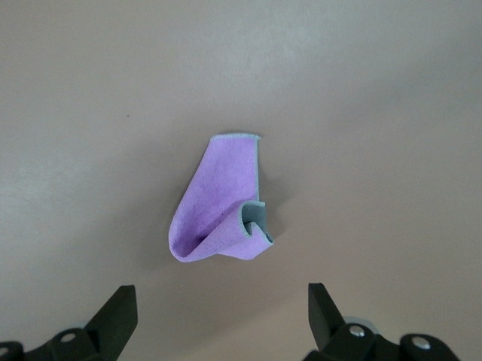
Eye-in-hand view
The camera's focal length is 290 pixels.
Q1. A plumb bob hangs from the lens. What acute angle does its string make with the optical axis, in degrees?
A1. 16

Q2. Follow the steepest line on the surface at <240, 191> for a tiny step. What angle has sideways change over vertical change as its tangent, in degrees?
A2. 80

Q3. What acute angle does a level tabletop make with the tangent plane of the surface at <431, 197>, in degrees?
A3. 0

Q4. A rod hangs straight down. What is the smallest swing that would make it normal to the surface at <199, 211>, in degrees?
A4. 26

